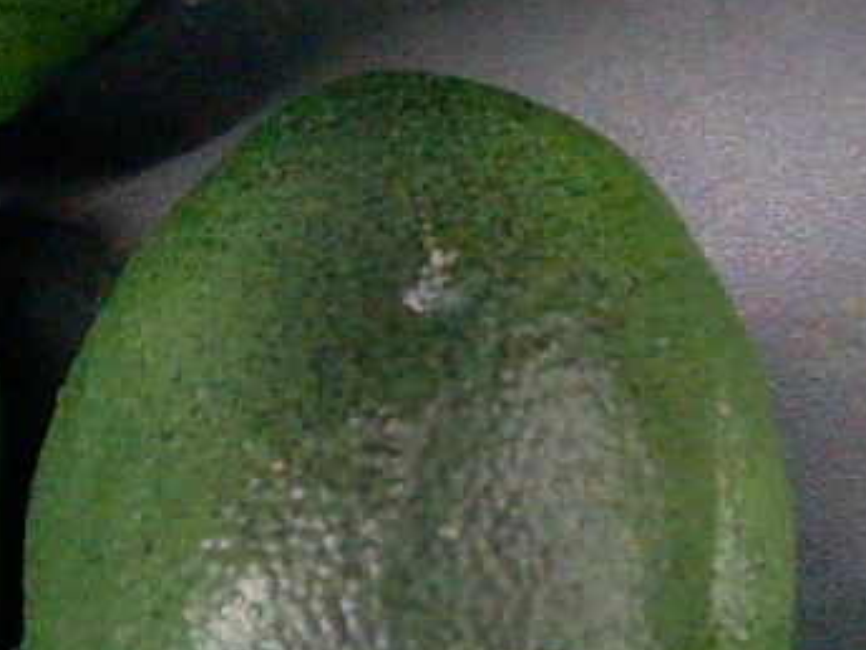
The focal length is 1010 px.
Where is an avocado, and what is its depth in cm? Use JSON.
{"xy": [409, 532], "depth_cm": 6.0}
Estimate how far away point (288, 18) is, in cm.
10.5
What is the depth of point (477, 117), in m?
0.07
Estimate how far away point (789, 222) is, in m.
0.10
